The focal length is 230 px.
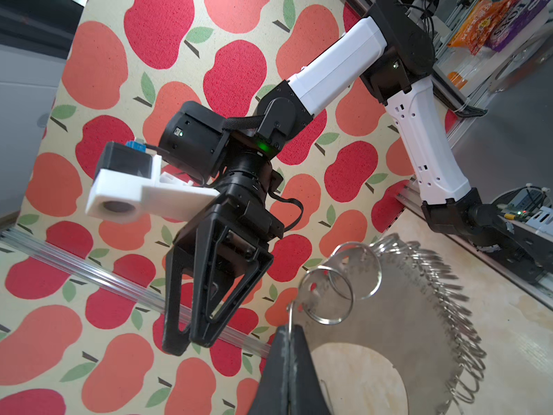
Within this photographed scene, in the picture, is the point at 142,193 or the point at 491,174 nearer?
the point at 142,193

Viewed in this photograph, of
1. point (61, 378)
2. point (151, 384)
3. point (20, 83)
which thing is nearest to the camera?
point (61, 378)

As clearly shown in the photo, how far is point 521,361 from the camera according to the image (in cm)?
32.4

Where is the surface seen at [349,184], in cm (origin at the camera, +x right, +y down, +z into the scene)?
(23.0, -6.9, 71.6)

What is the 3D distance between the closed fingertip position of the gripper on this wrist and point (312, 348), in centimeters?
63.2

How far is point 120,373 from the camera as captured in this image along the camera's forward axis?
64.4 cm

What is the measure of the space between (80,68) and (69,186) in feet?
0.990

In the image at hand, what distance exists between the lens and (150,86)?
609 mm

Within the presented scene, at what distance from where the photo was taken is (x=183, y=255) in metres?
0.212

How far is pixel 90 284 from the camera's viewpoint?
769 mm

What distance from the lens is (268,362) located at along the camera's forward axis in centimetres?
7.4

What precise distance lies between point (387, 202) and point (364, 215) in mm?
82

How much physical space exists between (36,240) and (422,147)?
1058 millimetres

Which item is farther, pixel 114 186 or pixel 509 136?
pixel 509 136

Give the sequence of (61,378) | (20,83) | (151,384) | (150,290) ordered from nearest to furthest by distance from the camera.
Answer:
(61,378)
(151,384)
(150,290)
(20,83)

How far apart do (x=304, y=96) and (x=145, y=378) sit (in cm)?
78.7

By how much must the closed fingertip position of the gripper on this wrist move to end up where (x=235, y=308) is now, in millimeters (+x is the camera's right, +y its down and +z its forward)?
(-34, 20, 78)

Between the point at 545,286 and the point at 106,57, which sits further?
the point at 106,57

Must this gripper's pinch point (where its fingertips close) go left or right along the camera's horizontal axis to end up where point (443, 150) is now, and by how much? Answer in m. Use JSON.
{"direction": "right", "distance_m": 0.281}

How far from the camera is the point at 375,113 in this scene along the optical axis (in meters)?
0.646

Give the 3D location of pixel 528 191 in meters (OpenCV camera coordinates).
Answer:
(0.477, -0.028, 0.411)

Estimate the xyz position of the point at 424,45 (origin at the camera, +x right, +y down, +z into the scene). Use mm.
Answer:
(238, -242, 354)

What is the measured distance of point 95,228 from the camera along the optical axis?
743 mm

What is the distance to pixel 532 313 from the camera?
33.7 centimetres

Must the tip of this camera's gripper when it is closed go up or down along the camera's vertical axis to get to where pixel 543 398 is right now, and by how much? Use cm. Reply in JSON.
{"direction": "down", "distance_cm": 18.7}

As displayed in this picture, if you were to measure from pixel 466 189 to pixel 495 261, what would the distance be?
5.96 inches

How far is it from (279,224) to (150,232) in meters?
0.673
